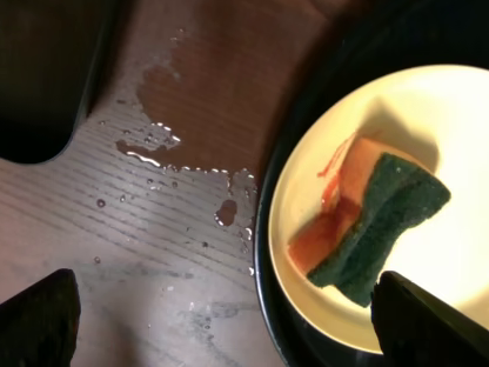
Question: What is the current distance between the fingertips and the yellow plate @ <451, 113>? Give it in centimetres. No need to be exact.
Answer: It measures 19 centimetres.

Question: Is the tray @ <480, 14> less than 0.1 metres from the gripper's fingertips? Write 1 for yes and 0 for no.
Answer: 0

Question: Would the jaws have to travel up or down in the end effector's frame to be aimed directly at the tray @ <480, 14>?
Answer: Go up.

